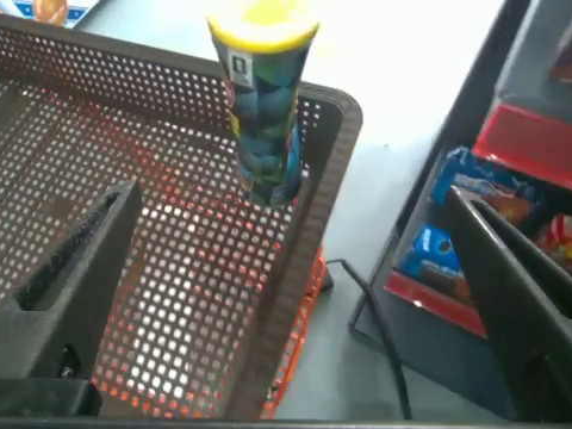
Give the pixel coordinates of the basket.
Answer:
[153, 54]

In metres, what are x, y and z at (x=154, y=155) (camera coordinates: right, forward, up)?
(-0.155, 0.448, 0.070)

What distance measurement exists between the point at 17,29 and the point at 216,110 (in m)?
0.257

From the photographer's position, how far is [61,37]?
425 mm

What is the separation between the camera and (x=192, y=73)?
0.405 m

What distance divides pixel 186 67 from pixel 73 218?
20.8cm

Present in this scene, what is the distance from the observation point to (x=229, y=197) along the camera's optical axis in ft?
1.395

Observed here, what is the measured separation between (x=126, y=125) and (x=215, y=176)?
13.8 cm

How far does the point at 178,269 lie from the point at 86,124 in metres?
0.233

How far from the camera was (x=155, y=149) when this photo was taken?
0.451m

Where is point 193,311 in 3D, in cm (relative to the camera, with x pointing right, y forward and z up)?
(-9.1, 37.4, -9.5)

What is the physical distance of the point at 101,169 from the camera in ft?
1.456

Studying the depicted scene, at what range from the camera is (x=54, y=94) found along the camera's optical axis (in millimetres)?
488

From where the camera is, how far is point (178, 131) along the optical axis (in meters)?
0.460

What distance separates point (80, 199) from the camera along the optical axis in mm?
425
